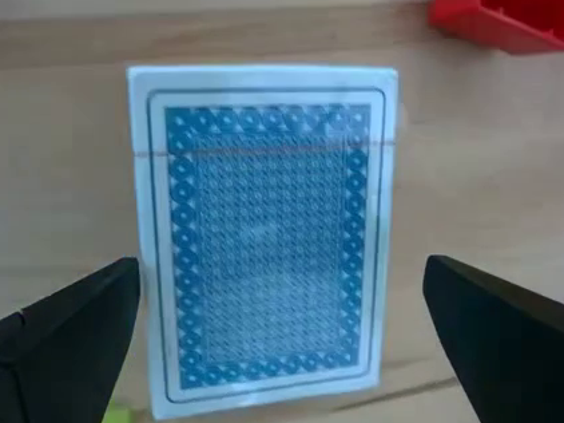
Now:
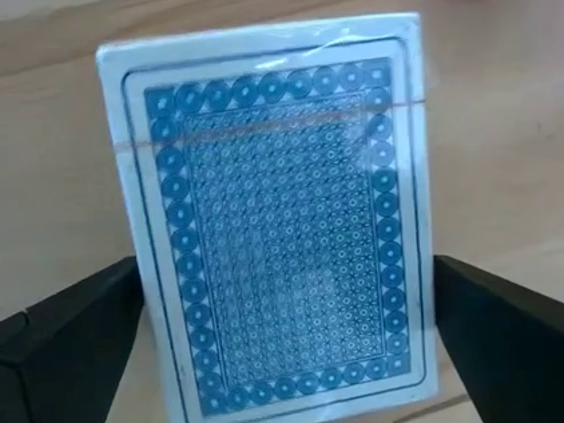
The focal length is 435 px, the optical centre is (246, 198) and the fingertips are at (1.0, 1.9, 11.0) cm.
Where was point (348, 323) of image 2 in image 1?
[311, 320]
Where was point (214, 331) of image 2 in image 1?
[200, 317]
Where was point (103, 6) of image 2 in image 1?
[146, 19]
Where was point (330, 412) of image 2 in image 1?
[288, 394]
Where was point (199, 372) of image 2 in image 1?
[183, 351]
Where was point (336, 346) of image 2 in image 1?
[300, 337]
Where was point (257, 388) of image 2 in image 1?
[229, 368]
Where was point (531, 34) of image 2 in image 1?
[494, 99]
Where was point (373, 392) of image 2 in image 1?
[325, 380]
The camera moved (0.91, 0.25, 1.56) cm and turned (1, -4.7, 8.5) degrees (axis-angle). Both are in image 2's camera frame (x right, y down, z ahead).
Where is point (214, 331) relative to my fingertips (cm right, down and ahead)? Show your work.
In image 1: (200, 317)
Lens distortion: small
Without the rotation = (200, 317) rotated by (-1, 4.7, -8.5) degrees = (254, 328)
Parallax in x = 254 - 214 = 40 px
Pixels from centre = 254 - 246 = 8 px
Depth = (focal length × move right - pixels from centre × move ahead) / parallax = (435 × 0.91 - 8 × 1.56) / 40 = (395.85 - 12.48) / 40 = 383.37 / 40 = 9.6 cm
Right of the camera = (x - centre x) × depth / focal length = (214 - 246) × 9.6 / 435 = -0.7 cm
Down from the camera = (y - centre y) × depth / focal length = (331 - 198) × 9.6 / 435 = 2.9 cm
Offset = (right, down, depth) - fingertips = (-0.7, 2.9, 9.6) - (1.0, 1.9, 11.0) = (-1.7, 1.0, -1.4) cm
Is that point where the fingertips would close? yes
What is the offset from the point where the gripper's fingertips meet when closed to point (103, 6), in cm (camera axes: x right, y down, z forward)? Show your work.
In image 1: (146, 19)
Lens distortion: small
Without the rotation = (146, 19) rotated by (-1, 4.7, -8.5) degrees = (159, 45)
Parallax in x = 159 - 103 = 56 px
Pixels from centre = 159 - 246 = -87 px
Depth = (focal length × move right - pixels from centre × move ahead) / parallax = (435 × 0.91 - (-87) × 1.56) / 56 = (395.85 - (-135.72)) / 56 = 531.57 / 56 = 9.5 cm
Right of the camera = (x - centre x) × depth / focal length = (103 - 246) × 9.5 / 435 = -3.1 cm
Down from the camera = (y - centre y) × depth / focal length = (6 - 198) × 9.5 / 435 = -4.2 cm
Offset = (right, down, depth) - fingertips = (-3.1, -4.2, 9.5) - (1.0, 1.9, 11.0) = (-4.1, -6.1, -1.5) cm
Is that point where the fingertips would close? no
